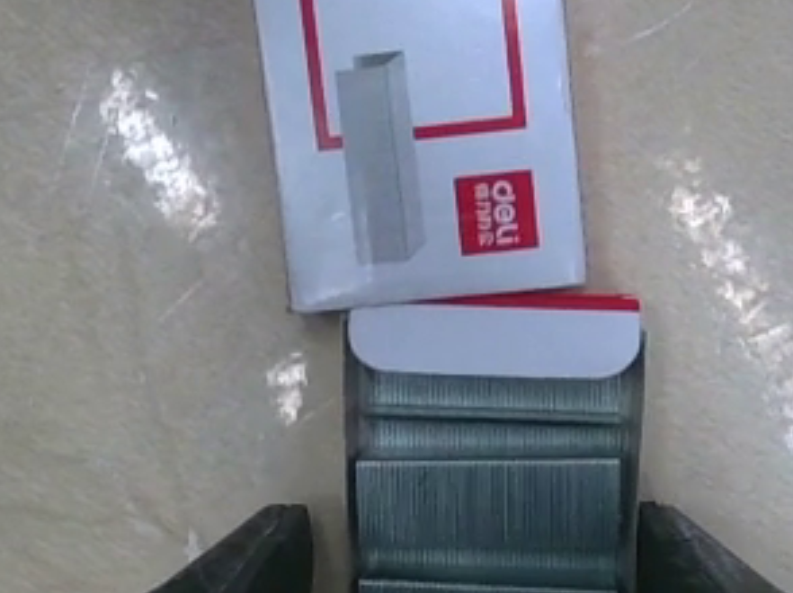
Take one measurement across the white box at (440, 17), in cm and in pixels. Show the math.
Physical span ≈ 3.8 cm
Edges: (260, 35), (561, 6)
Apparent span = sqrt((561 - 260)^2 + (35 - 6)^2) = 302 px
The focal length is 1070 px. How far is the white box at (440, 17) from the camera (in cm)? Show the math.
Distance from the camera = focal length * physical span / apparent span = 1070 * 3.8 / 302 = 13.5 cm
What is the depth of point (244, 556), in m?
0.120
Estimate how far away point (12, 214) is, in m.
0.149
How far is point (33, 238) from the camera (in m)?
0.149
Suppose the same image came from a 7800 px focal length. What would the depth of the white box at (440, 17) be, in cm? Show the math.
Distance from the camera = focal length * physical span / apparent span = 7800 * 3.8 / 302 = 98.1 cm
